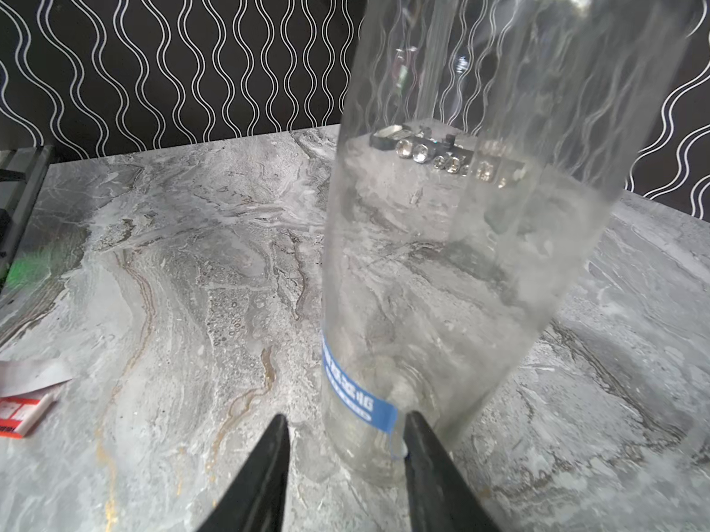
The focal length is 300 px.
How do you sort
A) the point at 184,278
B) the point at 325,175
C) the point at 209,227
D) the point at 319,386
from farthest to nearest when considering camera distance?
the point at 325,175, the point at 209,227, the point at 184,278, the point at 319,386

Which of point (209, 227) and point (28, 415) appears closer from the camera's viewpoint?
point (28, 415)

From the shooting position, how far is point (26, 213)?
31.0 cm

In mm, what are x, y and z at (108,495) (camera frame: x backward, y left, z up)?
(-147, 121, -105)

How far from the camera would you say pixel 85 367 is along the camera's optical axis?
0.634 feet

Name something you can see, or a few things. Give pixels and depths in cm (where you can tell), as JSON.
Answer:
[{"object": "grey marble-patterned table", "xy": [164, 252], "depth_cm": 28.1}, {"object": "red-and-white paper scrap", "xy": [13, 392], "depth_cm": 16.8}, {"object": "bottle", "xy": [467, 229]}, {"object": "label", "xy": [354, 392]}]

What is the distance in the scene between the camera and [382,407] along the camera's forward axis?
0.376 feet

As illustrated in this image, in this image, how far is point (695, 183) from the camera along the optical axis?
1.366ft

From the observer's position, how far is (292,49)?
1.792 feet

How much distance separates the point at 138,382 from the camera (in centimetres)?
18.9

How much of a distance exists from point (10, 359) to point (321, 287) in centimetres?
21.3

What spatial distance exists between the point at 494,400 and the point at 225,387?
172mm

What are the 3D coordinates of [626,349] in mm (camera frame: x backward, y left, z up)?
(-233, -206, -59)

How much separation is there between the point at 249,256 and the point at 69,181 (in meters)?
0.285

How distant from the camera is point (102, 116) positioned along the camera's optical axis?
45.4 cm

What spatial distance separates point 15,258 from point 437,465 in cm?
37.7

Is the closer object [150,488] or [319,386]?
[150,488]

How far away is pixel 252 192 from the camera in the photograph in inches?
14.68
